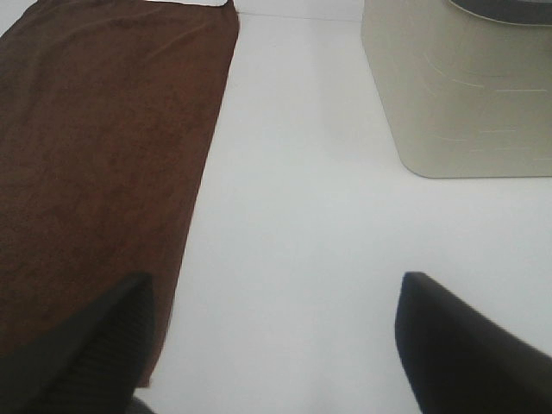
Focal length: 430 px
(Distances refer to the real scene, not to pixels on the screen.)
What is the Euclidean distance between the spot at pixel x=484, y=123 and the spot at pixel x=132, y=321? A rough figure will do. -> roughly 40 cm
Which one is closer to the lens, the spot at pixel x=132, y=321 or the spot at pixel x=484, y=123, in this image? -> the spot at pixel x=132, y=321
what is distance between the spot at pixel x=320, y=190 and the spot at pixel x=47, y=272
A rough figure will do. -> roughly 27 cm
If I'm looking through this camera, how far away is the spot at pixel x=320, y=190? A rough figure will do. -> roughly 47 cm
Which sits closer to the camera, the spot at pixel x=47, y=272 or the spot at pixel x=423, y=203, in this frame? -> the spot at pixel x=47, y=272
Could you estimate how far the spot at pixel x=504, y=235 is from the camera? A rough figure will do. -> roughly 44 cm
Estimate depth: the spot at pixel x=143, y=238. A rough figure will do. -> roughly 42 cm
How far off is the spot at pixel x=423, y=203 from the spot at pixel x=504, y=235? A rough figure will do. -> roughly 8 cm
